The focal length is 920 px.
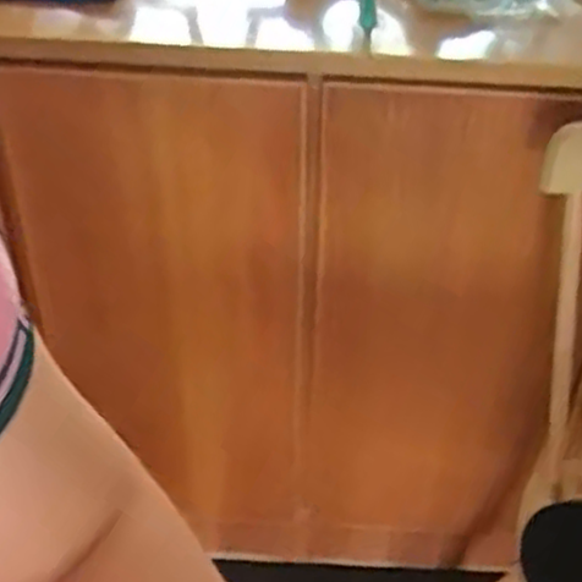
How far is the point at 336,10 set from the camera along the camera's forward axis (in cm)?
112.4

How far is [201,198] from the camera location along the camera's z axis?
98.2cm

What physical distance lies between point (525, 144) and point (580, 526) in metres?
0.416

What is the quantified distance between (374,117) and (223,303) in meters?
0.283

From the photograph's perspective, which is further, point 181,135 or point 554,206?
point 181,135

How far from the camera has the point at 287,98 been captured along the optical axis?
90.9 cm

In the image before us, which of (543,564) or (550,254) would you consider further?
(543,564)

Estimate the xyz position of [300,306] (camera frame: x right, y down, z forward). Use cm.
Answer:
(1.1, 1.7, 104.0)

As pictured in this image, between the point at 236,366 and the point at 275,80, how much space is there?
34.7cm

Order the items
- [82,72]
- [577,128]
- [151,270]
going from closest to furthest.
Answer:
[577,128] < [82,72] < [151,270]

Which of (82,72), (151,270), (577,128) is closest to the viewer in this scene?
(577,128)

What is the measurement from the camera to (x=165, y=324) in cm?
106.4

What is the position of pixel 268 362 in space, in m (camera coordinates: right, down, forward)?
(-0.026, 0.082, 1.072)

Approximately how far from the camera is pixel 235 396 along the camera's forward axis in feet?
3.598

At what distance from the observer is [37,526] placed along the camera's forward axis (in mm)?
320

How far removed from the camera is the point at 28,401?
303 mm

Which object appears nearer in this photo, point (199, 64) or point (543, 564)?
point (199, 64)

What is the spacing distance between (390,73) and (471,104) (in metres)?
0.084

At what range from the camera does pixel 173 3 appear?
1108 mm

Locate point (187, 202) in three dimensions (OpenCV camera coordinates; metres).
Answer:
(-0.110, -0.095, 0.985)

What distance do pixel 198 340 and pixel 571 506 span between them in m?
0.452

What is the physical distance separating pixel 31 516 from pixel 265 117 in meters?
0.660

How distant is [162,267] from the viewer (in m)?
1.032
